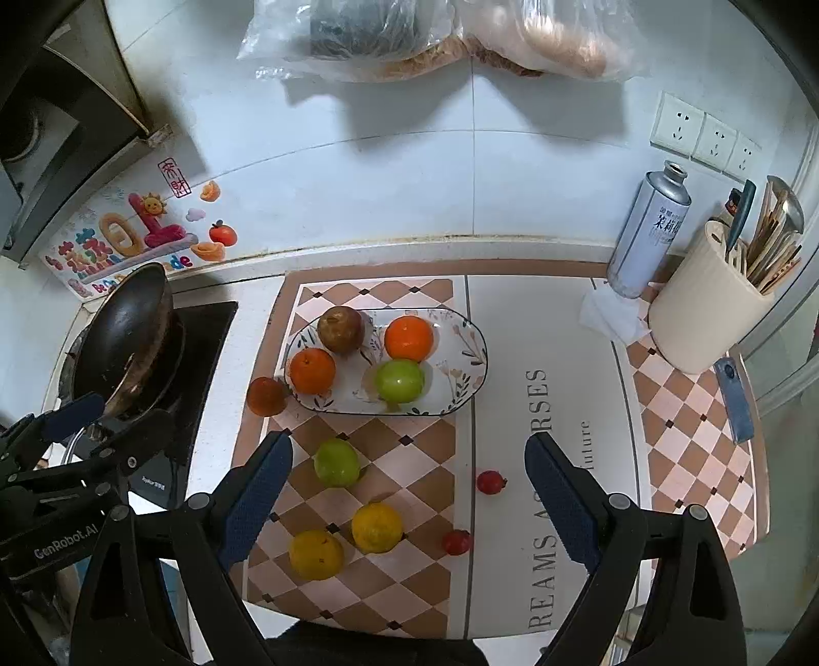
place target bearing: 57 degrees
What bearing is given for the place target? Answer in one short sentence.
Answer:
The place target bearing is 57 degrees.
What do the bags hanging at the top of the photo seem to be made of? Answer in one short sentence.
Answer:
They seem to be made of clear plastic.
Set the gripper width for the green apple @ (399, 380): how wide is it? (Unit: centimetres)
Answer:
5.9 centimeters
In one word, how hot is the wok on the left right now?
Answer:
Unknown
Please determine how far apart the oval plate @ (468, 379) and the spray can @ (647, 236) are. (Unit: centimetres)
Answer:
34.6 centimeters
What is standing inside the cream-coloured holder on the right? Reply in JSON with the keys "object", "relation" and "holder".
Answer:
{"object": "kitchen utensils", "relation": "in", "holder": "cream-coloured holder"}
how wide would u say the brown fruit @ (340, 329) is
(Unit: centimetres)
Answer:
6.5 centimeters
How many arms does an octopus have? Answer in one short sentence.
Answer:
An octopus has eight arms.
